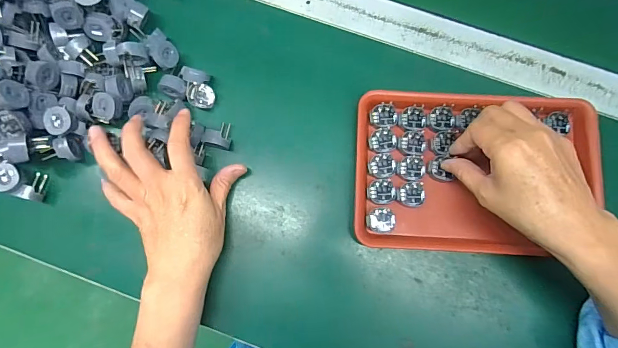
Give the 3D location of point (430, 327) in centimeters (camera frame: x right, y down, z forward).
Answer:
(12.0, 15.2, 36.1)

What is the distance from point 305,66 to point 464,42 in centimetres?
18.0

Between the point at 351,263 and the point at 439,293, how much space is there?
3.61 inches

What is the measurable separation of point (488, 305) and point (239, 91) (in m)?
0.34

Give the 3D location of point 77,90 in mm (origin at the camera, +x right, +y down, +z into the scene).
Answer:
(-238, -86, 375)

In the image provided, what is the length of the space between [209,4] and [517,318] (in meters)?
0.47

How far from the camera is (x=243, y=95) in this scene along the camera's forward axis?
15.86 inches

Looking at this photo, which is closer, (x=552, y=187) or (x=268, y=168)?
(x=552, y=187)

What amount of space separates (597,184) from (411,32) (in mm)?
243

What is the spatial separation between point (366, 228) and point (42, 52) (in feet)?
1.26

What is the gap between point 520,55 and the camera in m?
0.40

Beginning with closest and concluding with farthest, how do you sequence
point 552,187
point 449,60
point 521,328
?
point 552,187
point 521,328
point 449,60

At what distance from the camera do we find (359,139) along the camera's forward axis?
0.37 metres

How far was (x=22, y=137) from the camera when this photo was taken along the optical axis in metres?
0.34

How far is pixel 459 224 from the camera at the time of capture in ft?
1.18

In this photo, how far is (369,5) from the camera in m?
0.41

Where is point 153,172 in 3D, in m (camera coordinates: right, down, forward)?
(-0.141, -0.002, 0.332)

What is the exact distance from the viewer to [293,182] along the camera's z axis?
0.38 metres

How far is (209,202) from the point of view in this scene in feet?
1.14

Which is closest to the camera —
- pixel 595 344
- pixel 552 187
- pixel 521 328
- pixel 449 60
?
pixel 552 187

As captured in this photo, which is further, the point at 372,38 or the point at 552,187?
the point at 372,38

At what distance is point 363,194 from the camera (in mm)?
364

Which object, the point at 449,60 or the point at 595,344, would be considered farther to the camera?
the point at 449,60
